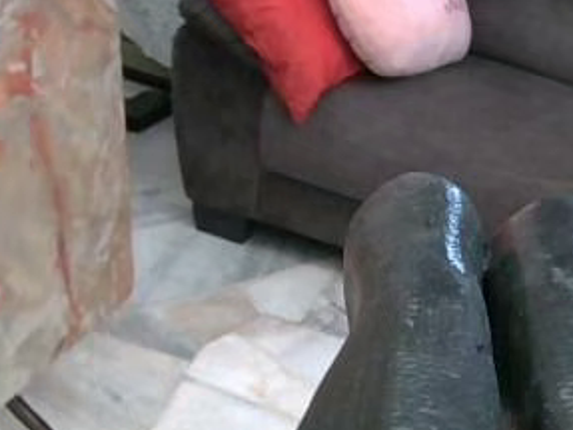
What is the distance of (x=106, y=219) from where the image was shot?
116.2 centimetres

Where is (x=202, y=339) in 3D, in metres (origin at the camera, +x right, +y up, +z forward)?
(-0.149, -0.226, 1.538)

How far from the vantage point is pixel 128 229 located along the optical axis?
1.218 m

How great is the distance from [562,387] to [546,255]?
20 mm

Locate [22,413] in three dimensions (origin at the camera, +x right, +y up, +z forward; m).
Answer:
(-0.339, -0.258, 1.131)

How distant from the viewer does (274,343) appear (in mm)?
1548

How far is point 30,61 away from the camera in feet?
3.171

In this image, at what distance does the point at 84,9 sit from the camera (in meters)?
1.030

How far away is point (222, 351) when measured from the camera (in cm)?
151.5

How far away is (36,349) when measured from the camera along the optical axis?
1.086 meters

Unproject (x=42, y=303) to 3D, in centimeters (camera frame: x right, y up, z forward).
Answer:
(-30.0, -10.9, 107.8)

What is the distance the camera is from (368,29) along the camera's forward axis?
1.541m

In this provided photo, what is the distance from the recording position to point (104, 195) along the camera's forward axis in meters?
1.145
